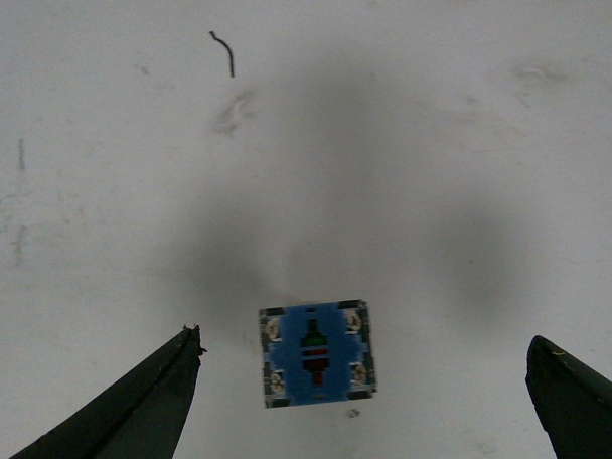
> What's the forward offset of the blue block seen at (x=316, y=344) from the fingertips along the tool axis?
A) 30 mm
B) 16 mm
B
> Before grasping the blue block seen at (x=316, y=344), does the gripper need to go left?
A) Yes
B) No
A
